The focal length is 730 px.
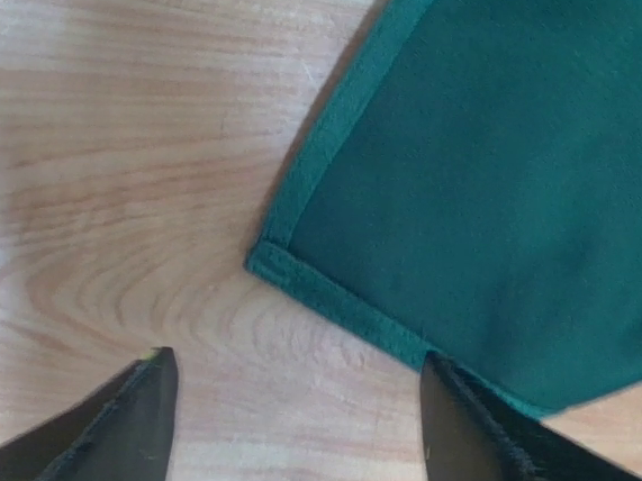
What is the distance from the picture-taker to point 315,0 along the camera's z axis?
0.467ft

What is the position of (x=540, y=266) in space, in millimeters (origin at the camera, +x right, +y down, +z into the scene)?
(53, 7, 178)

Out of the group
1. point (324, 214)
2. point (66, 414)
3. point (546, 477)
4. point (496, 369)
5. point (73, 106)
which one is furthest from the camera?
point (496, 369)

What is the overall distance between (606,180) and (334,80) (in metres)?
0.072

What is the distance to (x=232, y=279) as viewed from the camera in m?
0.157

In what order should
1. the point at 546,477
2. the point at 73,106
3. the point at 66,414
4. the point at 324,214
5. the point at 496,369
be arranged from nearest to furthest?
the point at 546,477 < the point at 66,414 < the point at 73,106 < the point at 324,214 < the point at 496,369

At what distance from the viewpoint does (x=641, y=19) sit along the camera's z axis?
0.163 metres

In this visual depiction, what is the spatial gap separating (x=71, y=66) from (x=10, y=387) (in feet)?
0.223

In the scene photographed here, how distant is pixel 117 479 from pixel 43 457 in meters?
0.014

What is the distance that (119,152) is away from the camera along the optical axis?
0.141m

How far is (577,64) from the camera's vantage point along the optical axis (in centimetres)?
16.2

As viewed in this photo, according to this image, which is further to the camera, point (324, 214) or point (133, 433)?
point (324, 214)

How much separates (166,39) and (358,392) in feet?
0.304

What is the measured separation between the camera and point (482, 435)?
97mm

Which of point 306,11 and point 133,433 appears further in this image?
point 306,11

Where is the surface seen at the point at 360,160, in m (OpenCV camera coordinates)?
(0.008, -0.017, 0.154)

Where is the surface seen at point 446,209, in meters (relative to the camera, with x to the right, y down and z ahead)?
(0.028, -0.007, 0.165)

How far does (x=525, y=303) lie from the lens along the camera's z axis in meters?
0.181

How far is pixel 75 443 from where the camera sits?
0.299 ft

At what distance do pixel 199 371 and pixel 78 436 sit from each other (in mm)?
69

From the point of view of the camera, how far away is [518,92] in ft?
0.525

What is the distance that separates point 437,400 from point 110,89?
0.273 feet

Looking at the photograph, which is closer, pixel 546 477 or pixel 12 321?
pixel 546 477
